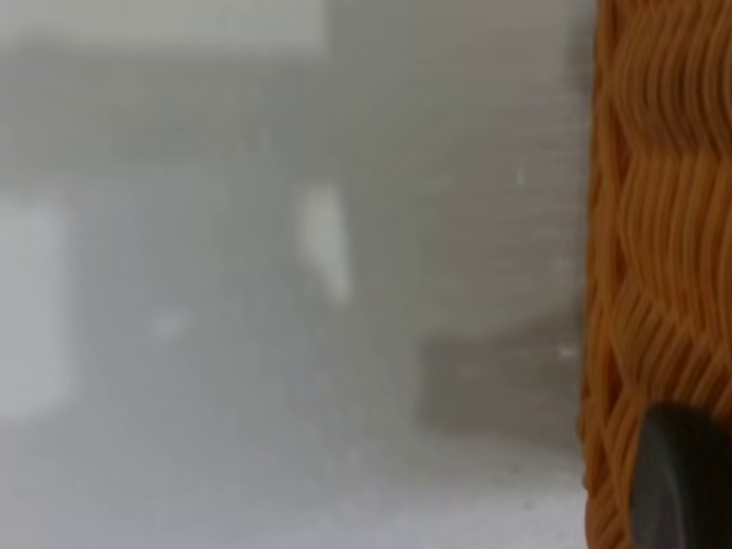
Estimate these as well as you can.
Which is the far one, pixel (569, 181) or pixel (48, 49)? pixel (569, 181)
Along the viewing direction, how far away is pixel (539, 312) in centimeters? approx. 21.0 centimetres
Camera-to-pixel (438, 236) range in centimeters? approx. 20.3 centimetres
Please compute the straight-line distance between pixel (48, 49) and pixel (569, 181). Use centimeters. approx. 11.5 centimetres
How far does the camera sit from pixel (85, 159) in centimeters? approx. 18.4 centimetres
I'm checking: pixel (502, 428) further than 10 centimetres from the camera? yep
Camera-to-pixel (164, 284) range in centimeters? approx. 19.0 centimetres
